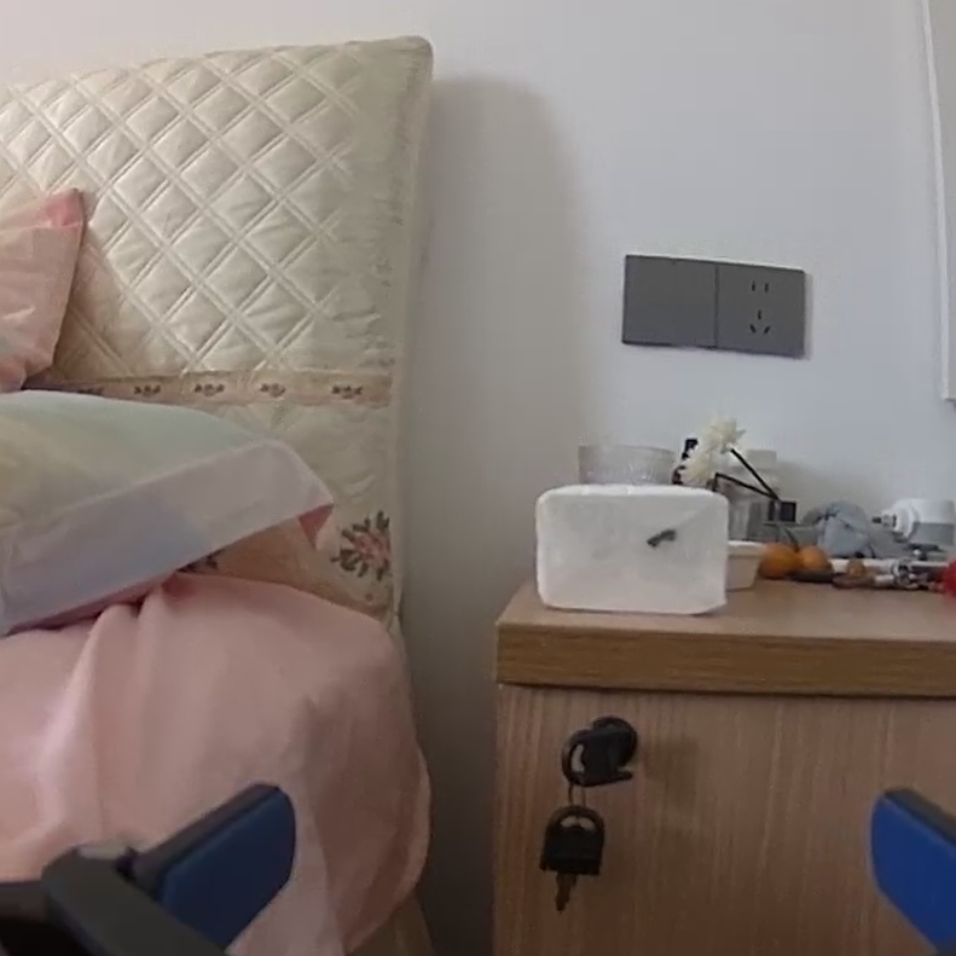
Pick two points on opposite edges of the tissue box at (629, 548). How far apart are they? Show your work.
Real size: about 9.0 cm
Edges: (537, 545), (728, 552)
Apparent size = sqrt((728 - 537)^2 + (552 - 545)^2) = 191 px
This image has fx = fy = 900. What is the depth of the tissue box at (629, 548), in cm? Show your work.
Distance from the camera = focal length * real size / apparent size = 900 * 9.0 / 191 = 42.4 cm
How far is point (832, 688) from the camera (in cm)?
37.6
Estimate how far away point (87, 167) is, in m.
0.653
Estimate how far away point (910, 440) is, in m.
0.834
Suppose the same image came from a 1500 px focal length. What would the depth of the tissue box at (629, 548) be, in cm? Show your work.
Distance from the camera = focal length * real size / apparent size = 1500 * 9.0 / 191 = 70.7 cm
